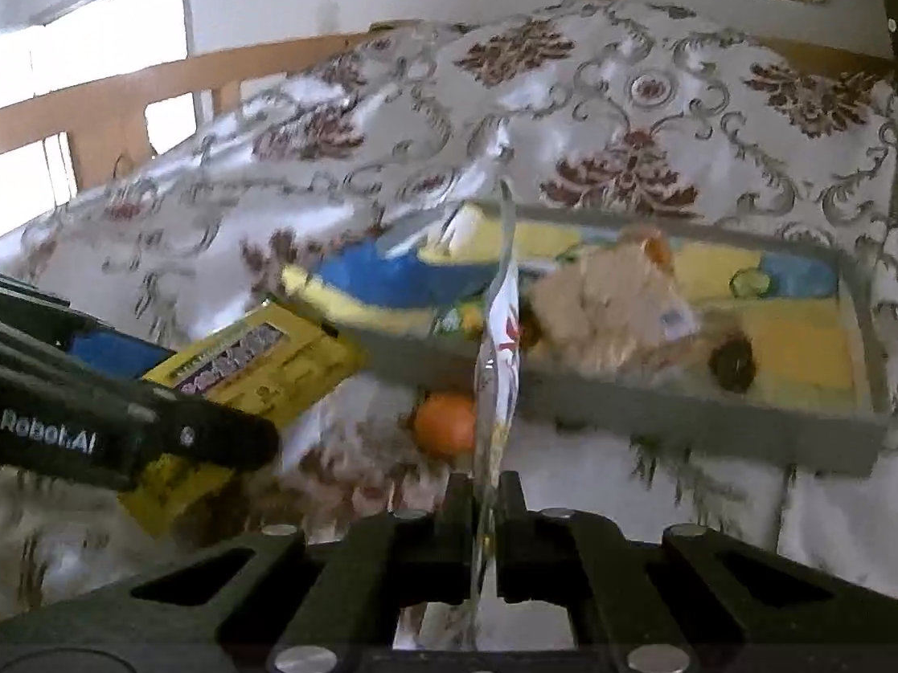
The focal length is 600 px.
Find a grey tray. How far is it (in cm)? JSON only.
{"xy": [677, 423], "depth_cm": 27.8}
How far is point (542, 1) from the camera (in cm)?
108.7
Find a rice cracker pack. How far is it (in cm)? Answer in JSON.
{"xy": [613, 303], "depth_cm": 33.0}
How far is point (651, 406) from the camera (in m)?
0.28
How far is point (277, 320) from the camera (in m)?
0.23
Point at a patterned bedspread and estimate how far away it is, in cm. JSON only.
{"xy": [637, 110], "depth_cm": 65.9}
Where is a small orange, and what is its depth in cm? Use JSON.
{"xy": [445, 423], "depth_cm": 30.5}
